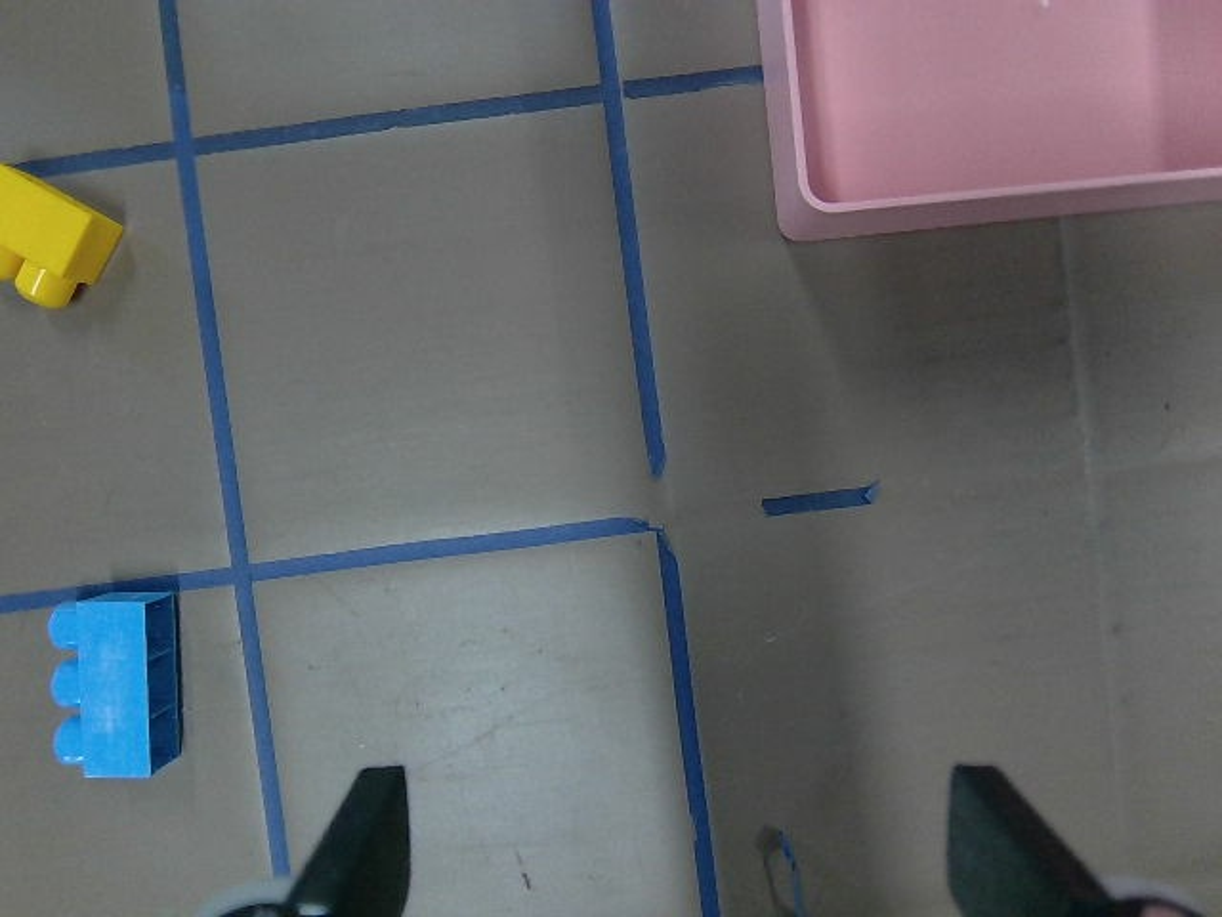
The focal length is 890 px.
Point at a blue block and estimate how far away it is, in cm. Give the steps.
Location: (117, 681)
Opposite edges: (112, 593), (119, 779)
Apparent size = sqrt((119 - 112)^2 + (779 - 593)^2) = 186 px
Physical size: about 9.9 cm
Distance from the camera = focal length * physical size / apparent size = 890 * 9.9 / 186 = 47.4 cm
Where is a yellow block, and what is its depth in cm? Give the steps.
Location: (46, 235)
Opposite edges: (13, 286), (66, 193)
Apparent size = sqrt((66 - 13)^2 + (286 - 193)^2) = 107 px
Physical size: about 5.9 cm
Distance from the camera = focal length * physical size / apparent size = 890 * 5.9 / 107 = 49.1 cm
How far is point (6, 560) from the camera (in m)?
0.50
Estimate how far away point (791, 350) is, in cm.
49.3
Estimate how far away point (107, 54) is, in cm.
49.4
